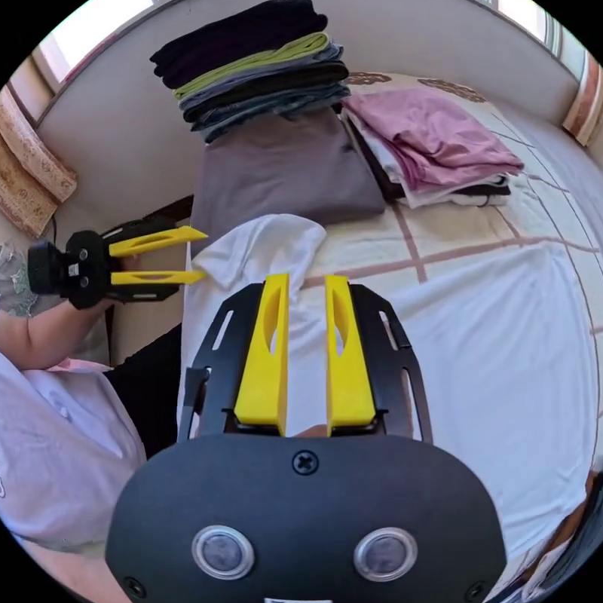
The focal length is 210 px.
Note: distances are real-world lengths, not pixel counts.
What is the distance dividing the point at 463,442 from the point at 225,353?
25.3 centimetres

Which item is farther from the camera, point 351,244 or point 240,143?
point 240,143

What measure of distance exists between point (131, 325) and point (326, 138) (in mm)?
1399

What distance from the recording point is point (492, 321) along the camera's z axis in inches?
7.35

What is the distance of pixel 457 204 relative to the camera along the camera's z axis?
24.4cm

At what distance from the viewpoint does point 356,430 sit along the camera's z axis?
0.059 meters

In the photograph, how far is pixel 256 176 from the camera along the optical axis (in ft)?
0.905

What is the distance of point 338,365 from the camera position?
7.4cm

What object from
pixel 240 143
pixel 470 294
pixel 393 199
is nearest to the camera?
pixel 470 294

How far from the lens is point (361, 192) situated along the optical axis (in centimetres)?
23.8

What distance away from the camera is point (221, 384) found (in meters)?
0.069

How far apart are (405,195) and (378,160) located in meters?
0.065

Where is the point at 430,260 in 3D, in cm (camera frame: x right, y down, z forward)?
(15.7, -5.1, 22.5)

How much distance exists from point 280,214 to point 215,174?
163 mm

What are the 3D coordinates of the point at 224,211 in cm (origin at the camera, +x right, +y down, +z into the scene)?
(-10.8, -12.4, 26.7)

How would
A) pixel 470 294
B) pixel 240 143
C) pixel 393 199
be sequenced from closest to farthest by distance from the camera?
pixel 470 294 → pixel 393 199 → pixel 240 143

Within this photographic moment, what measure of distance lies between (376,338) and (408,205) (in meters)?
0.253

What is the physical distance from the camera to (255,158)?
290 mm

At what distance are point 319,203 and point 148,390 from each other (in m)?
0.458

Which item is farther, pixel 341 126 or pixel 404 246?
pixel 341 126

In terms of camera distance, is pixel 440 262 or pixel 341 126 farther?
pixel 341 126

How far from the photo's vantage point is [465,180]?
192 millimetres

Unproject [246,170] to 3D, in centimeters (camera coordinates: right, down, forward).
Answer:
(-8.6, -20.1, 28.4)
